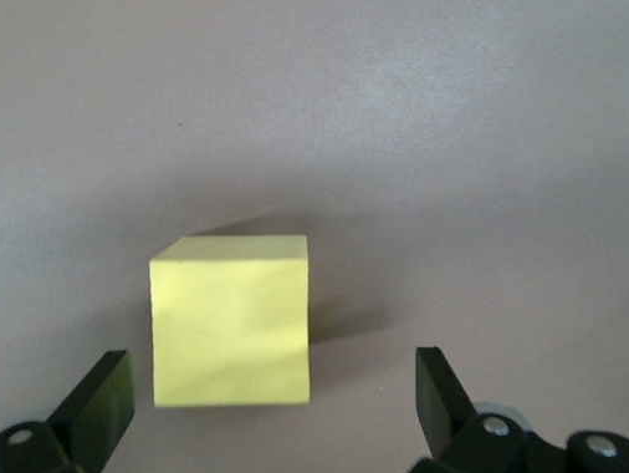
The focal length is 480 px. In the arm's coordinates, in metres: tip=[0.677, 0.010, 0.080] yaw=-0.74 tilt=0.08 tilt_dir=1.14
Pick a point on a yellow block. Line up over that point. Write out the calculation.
Yellow block: at (234, 319)
Going straight down, the gripper lands at: (281, 329)
Error right in the picture ≈ -0.018 m
Error up in the picture ≈ 0.004 m
Picture right, in the arm's axes = (cos(yaw), sin(yaw)) = (cos(-0.74), sin(-0.74)) = (0.738, -0.674)
Picture up, in the arm's axes = (-sin(yaw), cos(yaw)) = (0.674, 0.738)
Move = error right · picture right + error up · picture up = -0.018 · (0.738, -0.674) + 0.004 · (0.674, 0.738) = (-0.011, 0.015) m
Goal = tip + move = (0.677, 0.010) + (-0.011, 0.015) = (0.666, 0.025) m
Distance to move = √((-0.011)² + 0.015²) = 0.019 m
Lined up already (within 0.02 m)? 0.019 < 0.02, so yes
